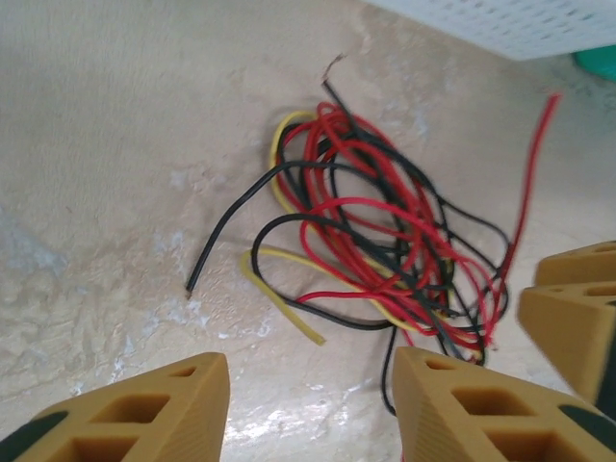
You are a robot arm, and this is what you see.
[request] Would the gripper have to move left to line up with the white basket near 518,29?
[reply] nope
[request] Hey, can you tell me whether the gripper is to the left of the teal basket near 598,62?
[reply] yep
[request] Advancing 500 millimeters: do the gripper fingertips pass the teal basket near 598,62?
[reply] yep
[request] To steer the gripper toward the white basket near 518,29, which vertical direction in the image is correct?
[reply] up
